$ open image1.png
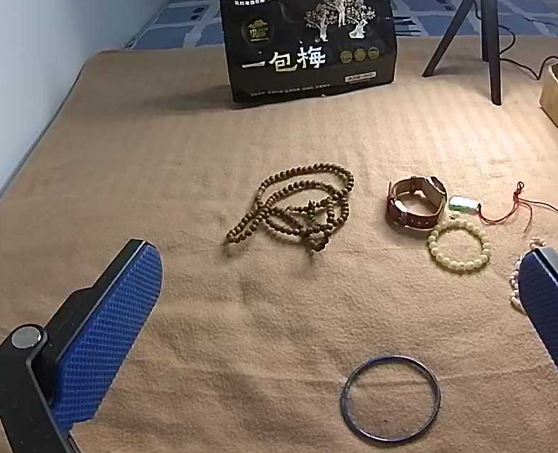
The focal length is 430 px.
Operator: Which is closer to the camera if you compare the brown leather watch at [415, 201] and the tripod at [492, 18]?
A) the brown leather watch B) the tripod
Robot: A
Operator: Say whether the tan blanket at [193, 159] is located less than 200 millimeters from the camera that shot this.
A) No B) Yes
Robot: A
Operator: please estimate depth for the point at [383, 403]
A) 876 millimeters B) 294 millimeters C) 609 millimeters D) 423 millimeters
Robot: B
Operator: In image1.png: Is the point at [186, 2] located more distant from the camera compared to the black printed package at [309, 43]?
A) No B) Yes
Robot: B
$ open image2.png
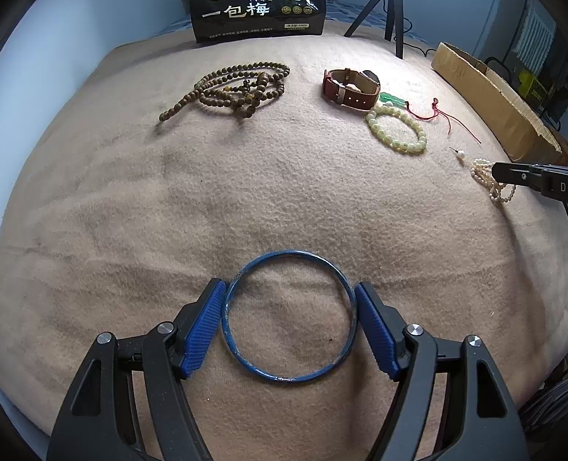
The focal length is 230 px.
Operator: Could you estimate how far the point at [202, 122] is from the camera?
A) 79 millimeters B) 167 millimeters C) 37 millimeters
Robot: B
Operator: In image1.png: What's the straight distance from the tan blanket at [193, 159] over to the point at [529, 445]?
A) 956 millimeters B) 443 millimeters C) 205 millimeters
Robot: B
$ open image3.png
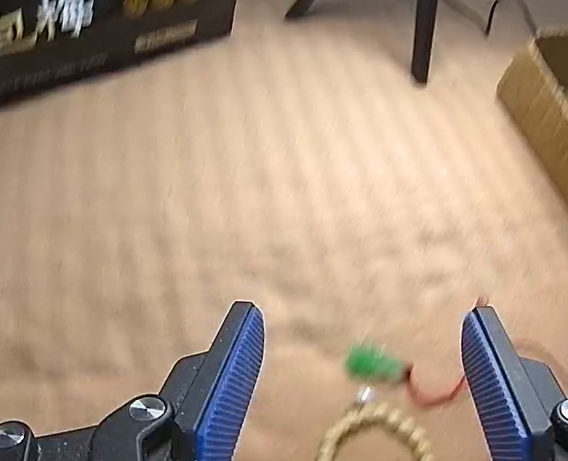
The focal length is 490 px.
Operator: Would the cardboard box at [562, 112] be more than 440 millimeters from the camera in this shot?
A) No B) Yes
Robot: A
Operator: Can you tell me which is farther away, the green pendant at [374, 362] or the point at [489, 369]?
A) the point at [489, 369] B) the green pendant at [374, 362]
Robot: B
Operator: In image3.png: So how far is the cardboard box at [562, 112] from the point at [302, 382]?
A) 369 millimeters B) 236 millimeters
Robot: B
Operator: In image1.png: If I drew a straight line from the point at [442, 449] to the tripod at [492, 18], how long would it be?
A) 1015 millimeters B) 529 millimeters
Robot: B
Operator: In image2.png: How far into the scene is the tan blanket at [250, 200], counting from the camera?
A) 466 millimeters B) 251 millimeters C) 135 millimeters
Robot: C
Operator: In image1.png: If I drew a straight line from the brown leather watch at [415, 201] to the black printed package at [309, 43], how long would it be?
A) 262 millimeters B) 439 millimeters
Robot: A
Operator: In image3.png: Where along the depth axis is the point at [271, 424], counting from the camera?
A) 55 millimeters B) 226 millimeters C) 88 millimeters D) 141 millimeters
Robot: B
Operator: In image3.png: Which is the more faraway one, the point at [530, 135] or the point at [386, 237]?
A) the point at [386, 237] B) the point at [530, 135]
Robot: B
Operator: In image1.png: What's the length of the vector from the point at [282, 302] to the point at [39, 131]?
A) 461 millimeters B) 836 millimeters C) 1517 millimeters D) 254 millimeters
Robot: A
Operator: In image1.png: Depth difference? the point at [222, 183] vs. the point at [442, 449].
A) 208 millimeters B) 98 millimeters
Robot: A
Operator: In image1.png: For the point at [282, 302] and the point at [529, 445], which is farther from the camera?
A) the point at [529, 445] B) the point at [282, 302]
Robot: B
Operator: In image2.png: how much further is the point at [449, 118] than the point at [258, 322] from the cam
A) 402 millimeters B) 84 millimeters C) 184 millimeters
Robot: B
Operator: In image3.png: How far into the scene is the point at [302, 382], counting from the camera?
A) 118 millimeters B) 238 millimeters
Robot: B
